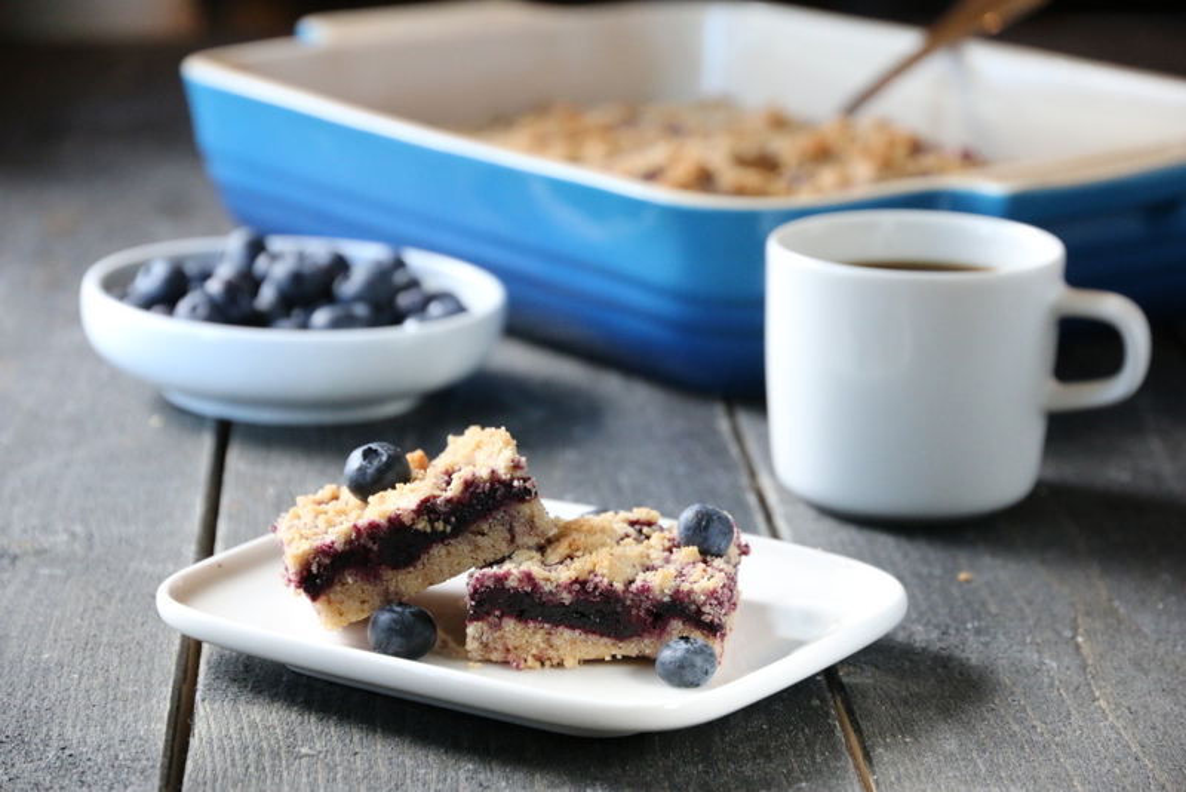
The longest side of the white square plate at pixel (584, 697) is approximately 6.9 inches.
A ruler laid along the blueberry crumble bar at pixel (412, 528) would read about 2.6 inches.
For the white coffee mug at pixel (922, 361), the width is 3.4 inches.
